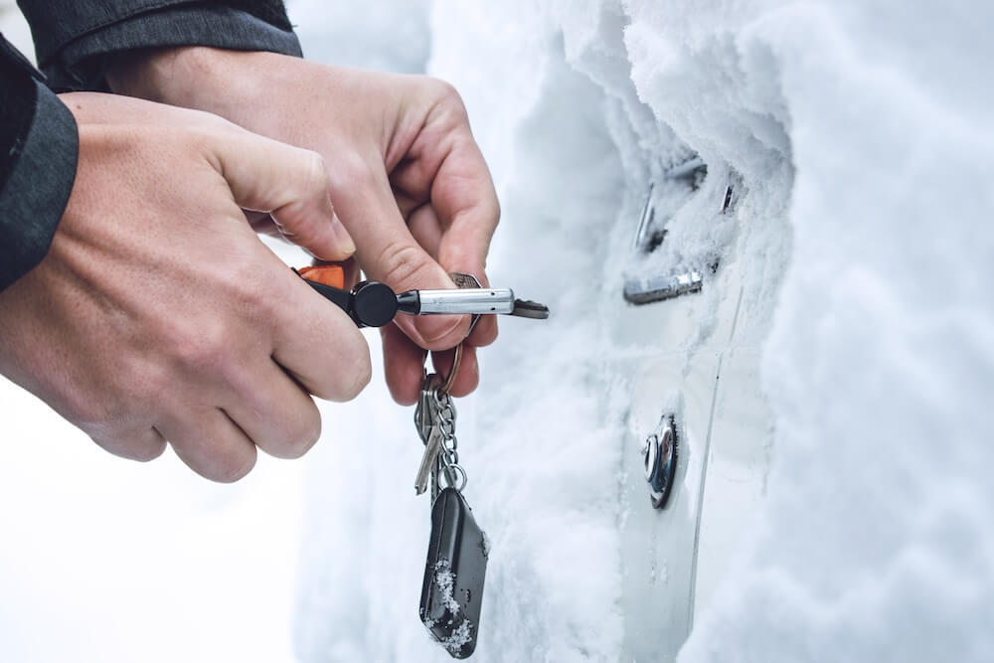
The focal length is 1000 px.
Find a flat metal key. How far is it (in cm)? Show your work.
Pixel: (428, 459)
Endpoints: (418, 494), (438, 425)
Size in pixels = √((438 - 418)² + (494 - 425)²) = 72 px
True size ≈ 2.7 cm
Distance = focal length · true size / size in pixels = 1000 · 2.7 / 72 = 37.5 cm
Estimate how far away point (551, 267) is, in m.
0.461
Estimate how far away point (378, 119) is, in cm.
43.5
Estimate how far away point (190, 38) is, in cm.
43.3
